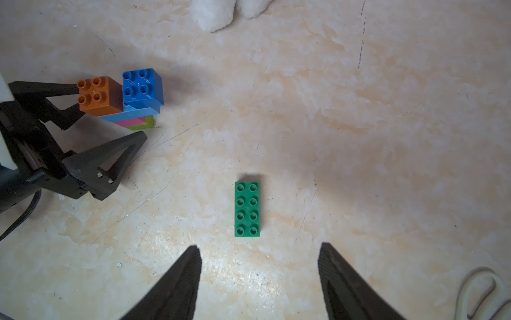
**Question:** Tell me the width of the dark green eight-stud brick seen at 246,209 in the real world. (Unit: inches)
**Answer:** about 1.2 inches

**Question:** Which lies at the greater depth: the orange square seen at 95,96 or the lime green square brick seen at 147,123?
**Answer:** the lime green square brick

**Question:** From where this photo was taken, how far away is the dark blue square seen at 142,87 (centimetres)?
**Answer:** about 18.7 centimetres

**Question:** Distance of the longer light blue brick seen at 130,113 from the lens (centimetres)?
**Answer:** about 20.6 centimetres

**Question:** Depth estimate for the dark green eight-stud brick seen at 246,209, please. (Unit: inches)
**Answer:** about 9.0 inches

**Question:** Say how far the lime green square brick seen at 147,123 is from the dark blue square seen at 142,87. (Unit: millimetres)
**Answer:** about 71 millimetres

